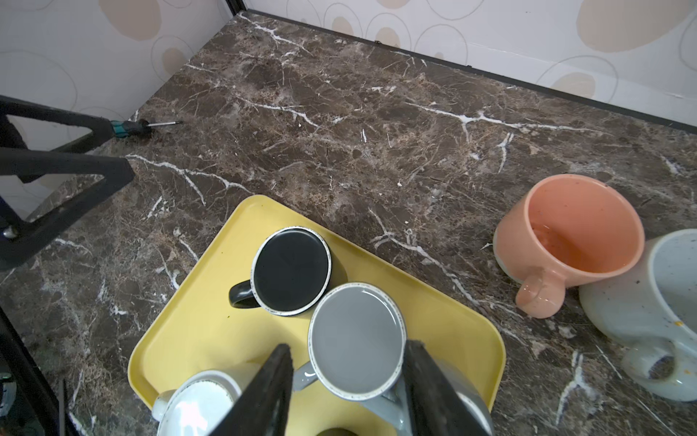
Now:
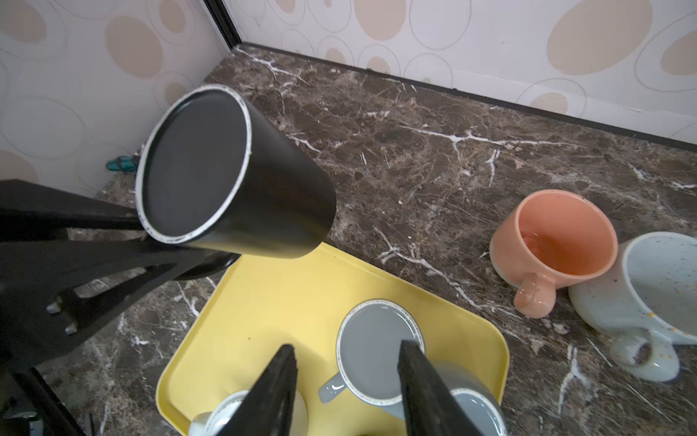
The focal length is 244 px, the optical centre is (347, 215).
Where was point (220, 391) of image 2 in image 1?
[194, 367]
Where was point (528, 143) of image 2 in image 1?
[546, 128]
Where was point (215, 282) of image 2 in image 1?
[198, 256]
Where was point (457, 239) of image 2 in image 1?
[459, 228]
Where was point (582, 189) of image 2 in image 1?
[604, 180]
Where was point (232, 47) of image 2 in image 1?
[235, 13]
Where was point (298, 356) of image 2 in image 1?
[278, 339]
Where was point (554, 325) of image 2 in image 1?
[559, 328]
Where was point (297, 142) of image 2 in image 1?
[295, 115]
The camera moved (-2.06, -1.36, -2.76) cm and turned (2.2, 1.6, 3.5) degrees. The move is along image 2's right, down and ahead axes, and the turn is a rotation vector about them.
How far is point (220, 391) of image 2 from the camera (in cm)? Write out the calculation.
Match in image 1: (194, 367)
Lens distortion: small, but non-square pixels can throw off triangulation
Depth by eye: about 31.4 cm
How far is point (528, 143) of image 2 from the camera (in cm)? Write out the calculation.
Match in image 1: (546, 128)
Lens distortion: small
Corrected for the turn = (546, 128) rotated by (-2.2, -1.6, -3.5) degrees = (527, 129)
Disparity in y = 129 - 143 = -14 px
Pixels from centre = 129 - 215 = -86 px
Depth = (focal length * move down - pixels from centre * move ahead) / disparity = (244 * (-1.36) - (-86) * (-2.76)) / (-14) = (-331.84 - 237.36) / (-14) = -569.2 / (-14) = 40.7 cm
